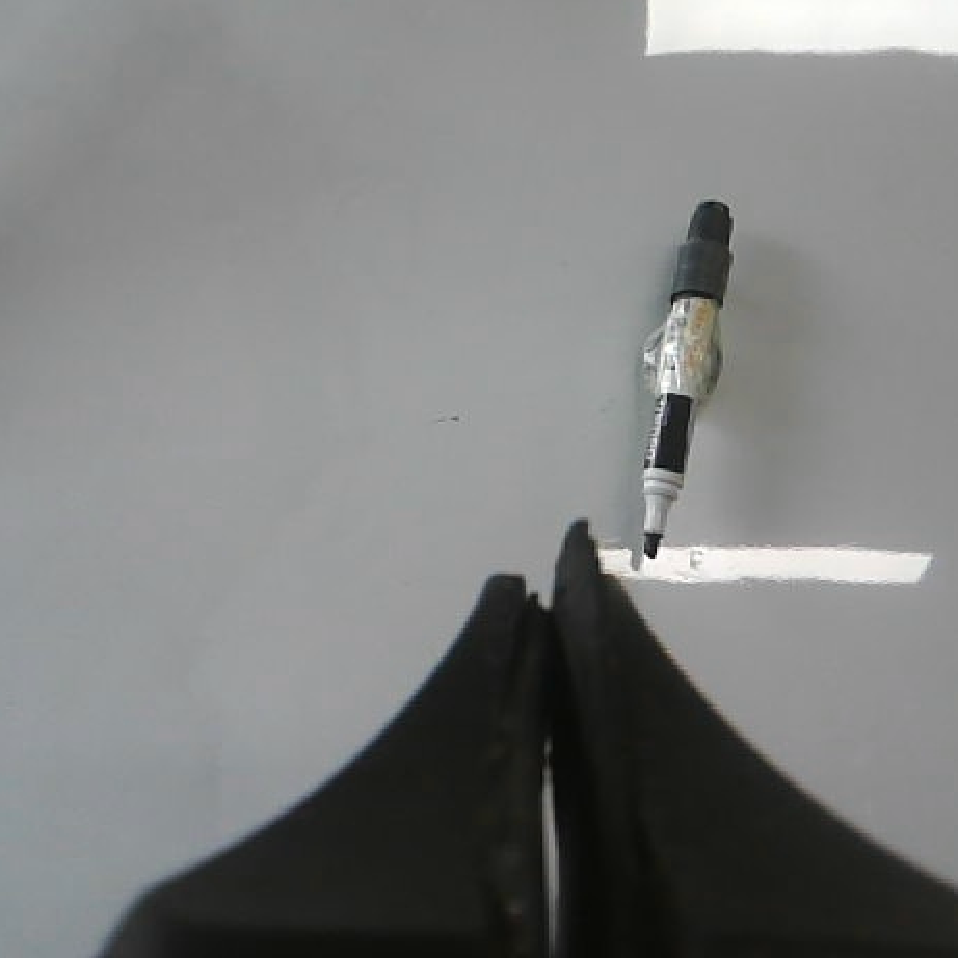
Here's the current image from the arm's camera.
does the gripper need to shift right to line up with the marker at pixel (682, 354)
Yep.

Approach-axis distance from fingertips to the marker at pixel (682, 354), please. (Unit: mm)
258 mm.

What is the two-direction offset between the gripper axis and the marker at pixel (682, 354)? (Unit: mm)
Right by 50 mm, then down by 37 mm.

